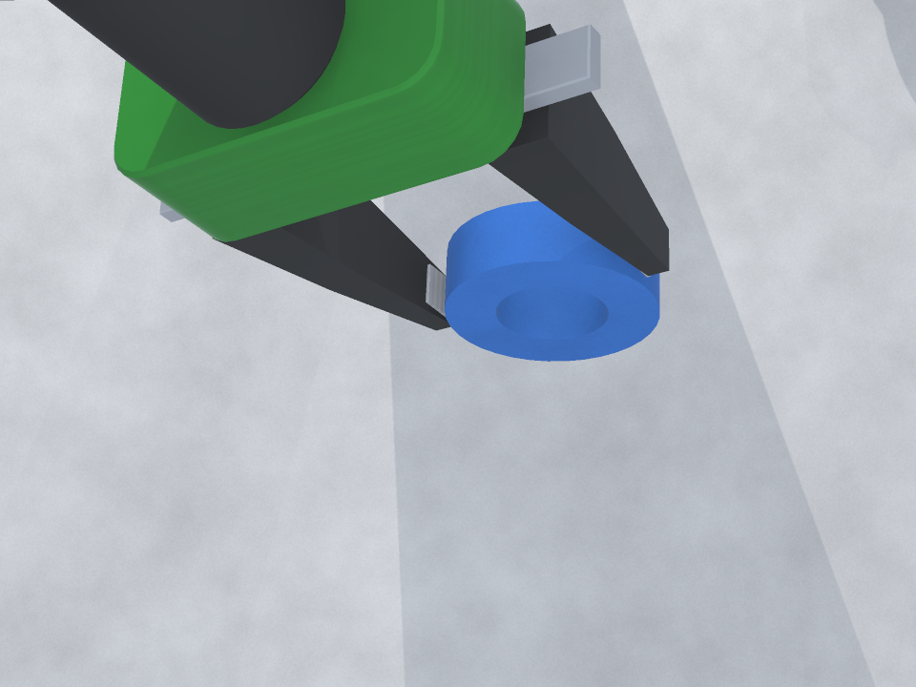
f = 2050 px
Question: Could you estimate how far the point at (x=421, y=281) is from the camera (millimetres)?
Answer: 583 millimeters

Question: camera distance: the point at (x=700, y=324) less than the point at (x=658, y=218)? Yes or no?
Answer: no

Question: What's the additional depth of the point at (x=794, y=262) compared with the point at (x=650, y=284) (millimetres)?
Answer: 360 millimeters

